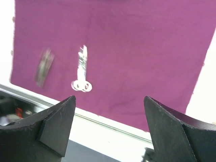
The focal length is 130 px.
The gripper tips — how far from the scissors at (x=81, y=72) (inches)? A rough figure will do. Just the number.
11
